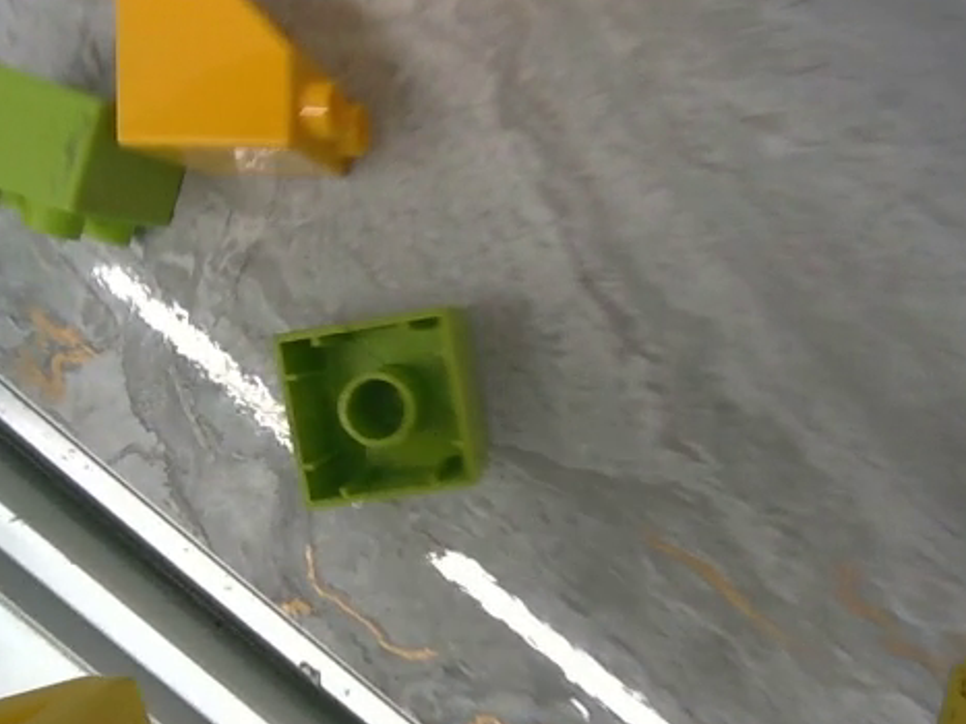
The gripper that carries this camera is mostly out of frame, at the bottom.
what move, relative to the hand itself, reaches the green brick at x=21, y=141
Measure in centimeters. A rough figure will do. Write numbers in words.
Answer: Nine centimetres to the left, five centimetres up, seven centimetres forward
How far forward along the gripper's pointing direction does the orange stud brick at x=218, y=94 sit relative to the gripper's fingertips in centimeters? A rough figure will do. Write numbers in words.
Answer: Seven centimetres
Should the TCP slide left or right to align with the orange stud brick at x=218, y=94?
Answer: Left
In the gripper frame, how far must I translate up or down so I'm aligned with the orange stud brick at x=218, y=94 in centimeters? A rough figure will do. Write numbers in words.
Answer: Six centimetres up
